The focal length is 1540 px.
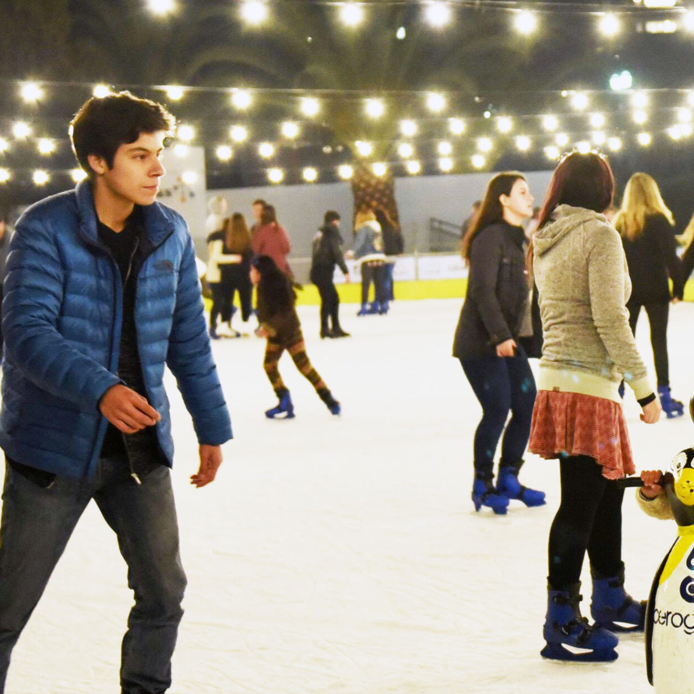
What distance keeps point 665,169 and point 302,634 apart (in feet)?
166

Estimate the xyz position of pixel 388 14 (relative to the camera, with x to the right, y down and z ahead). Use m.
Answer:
(0.75, -6.04, 27.73)

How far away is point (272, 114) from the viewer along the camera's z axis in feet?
121

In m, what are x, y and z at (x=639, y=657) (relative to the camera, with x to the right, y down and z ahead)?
(0.78, 0.82, 4.17)

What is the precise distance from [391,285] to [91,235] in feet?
64.8

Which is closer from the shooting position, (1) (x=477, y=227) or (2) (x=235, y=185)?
(1) (x=477, y=227)

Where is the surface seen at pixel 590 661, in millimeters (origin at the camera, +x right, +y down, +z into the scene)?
(642, 825, 4126)

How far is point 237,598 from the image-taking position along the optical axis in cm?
507

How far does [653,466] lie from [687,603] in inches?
172

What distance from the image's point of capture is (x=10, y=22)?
35896 millimetres

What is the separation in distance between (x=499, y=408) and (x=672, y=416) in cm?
310

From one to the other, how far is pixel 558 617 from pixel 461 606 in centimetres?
70

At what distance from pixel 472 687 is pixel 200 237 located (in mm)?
17479

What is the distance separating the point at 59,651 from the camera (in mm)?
4432

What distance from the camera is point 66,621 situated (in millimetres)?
4799

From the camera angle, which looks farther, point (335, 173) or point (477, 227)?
point (335, 173)

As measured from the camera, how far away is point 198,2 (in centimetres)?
4243

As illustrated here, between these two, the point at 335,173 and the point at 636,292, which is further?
the point at 335,173

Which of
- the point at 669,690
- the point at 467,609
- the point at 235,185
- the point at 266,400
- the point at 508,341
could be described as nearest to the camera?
the point at 669,690

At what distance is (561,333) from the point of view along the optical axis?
4.41 meters

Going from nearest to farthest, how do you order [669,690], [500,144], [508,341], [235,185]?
[669,690] < [508,341] < [500,144] < [235,185]

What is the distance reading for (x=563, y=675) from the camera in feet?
13.2

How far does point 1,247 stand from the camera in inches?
543
